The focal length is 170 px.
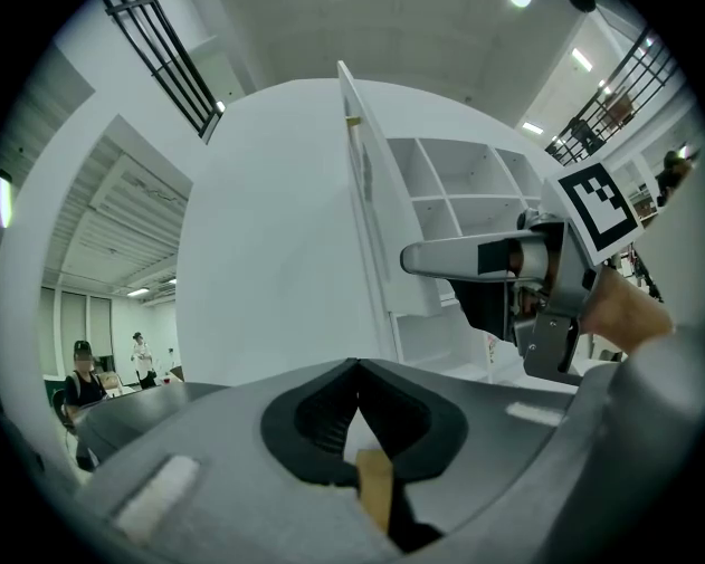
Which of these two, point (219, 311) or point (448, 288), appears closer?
point (448, 288)

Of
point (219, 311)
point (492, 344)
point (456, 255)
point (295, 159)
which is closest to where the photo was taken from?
point (456, 255)

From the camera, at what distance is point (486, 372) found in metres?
0.40

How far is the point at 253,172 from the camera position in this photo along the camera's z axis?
0.82 metres

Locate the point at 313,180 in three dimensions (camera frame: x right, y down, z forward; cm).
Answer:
(-20.4, -53.0, 78.7)

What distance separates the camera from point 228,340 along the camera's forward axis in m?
0.68

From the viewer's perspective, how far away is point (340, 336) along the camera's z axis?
26.14 inches

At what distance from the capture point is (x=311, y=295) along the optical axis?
0.69 m

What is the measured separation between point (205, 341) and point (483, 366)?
1.20 metres

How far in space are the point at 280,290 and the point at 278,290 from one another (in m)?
0.01

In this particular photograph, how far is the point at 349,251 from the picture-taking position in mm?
717

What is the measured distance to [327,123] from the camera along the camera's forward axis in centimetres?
86.5

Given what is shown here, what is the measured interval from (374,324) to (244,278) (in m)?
0.63

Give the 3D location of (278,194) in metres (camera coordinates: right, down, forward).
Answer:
(-0.387, -0.456, 0.783)

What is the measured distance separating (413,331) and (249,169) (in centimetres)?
127.6

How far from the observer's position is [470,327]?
1.563 feet

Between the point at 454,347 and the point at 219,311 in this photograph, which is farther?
the point at 219,311
